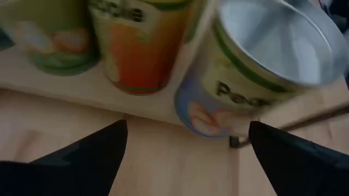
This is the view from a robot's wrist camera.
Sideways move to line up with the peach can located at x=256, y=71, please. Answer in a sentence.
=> In the left-right direction, the peach can located at x=256, y=71 is displaced from the claw by 2.6 cm to the right.
